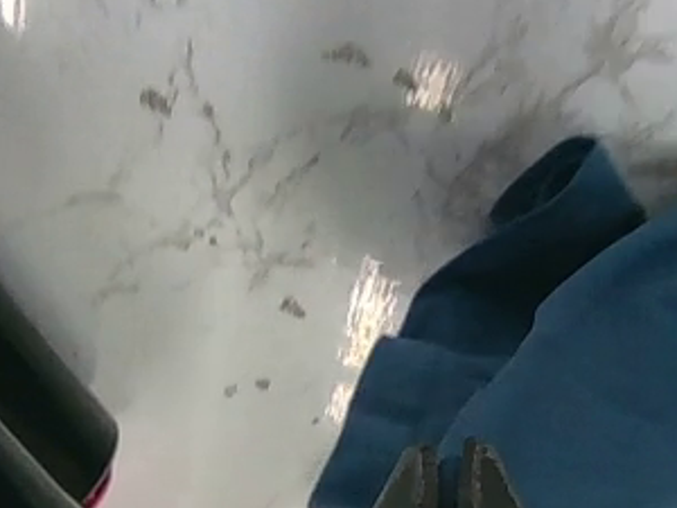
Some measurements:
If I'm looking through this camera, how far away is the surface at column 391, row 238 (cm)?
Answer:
32.3 cm
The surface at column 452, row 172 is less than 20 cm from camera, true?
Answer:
no
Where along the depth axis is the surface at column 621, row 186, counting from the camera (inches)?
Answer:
12.6 in
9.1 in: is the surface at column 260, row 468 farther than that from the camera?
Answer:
yes
